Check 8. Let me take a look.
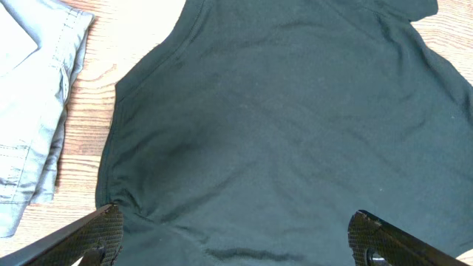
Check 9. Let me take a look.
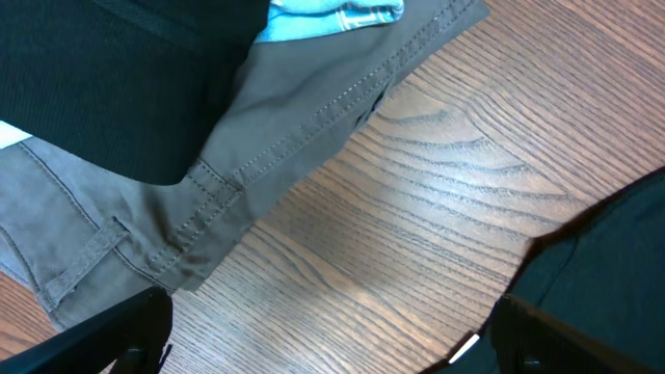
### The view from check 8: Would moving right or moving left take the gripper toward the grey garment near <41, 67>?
left

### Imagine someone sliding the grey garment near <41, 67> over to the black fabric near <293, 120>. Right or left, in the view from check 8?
right

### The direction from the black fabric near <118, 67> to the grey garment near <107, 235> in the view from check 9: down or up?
down

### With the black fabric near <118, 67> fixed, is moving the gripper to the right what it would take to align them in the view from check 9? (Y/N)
N

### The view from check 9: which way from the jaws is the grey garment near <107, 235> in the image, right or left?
left

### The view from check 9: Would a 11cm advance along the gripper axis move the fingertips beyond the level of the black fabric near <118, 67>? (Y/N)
Y

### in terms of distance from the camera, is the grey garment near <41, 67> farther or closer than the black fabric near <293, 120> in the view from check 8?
closer

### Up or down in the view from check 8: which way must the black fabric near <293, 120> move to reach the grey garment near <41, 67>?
up

